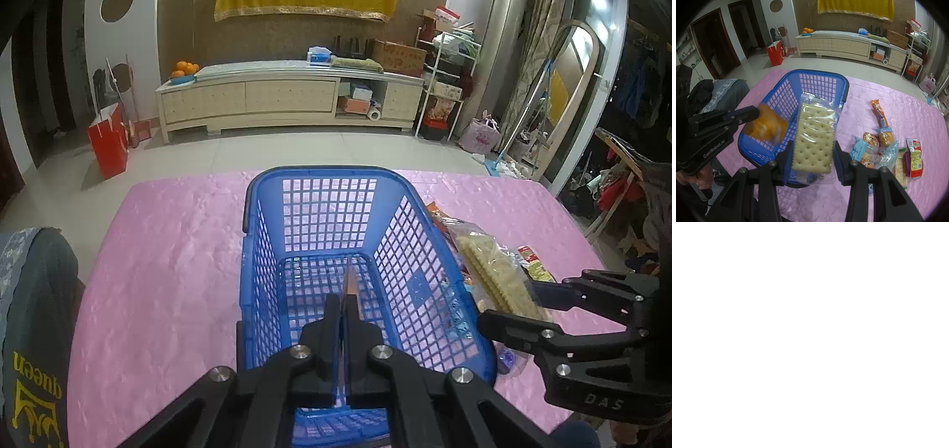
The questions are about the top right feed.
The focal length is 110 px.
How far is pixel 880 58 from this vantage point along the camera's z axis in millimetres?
1097

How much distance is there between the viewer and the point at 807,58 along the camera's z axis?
1492mm

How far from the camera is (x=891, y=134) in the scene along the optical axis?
0.237 meters

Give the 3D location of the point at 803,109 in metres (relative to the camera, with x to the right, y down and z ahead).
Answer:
(-0.011, -0.008, 0.114)

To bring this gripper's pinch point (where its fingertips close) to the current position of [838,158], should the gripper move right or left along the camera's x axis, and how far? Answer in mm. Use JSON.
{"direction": "right", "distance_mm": 21}

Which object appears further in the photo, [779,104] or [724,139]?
[779,104]

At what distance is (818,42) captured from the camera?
126.0 centimetres

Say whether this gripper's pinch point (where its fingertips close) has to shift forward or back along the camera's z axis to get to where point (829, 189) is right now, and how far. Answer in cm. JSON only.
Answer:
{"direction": "forward", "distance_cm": 7.7}

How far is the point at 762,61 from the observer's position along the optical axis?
1.798 meters

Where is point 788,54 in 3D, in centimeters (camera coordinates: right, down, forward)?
(-45.6, -115.7, 168.8)

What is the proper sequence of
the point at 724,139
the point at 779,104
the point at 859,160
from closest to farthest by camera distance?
the point at 724,139
the point at 859,160
the point at 779,104

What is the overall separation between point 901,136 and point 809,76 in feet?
1.163

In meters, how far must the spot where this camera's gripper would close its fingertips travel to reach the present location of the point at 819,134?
0.033

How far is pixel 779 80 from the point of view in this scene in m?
0.263

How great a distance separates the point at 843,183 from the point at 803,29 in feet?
5.947

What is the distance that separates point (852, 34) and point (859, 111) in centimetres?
139.5

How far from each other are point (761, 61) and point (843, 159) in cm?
241.3

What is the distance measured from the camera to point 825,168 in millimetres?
88

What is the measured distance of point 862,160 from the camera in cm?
20.9

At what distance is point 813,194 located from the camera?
202 millimetres

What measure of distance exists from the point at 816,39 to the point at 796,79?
53.47 inches

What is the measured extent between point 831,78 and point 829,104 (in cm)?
16.2

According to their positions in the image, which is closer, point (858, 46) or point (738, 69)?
point (858, 46)

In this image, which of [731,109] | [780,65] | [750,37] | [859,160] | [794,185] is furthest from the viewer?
[750,37]

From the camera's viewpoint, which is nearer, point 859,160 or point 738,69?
point 859,160

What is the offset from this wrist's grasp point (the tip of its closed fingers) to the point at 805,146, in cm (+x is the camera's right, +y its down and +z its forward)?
(-0.8, -0.7, -3.2)

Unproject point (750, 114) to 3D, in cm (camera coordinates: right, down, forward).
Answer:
(-8.9, -0.2, 13.1)
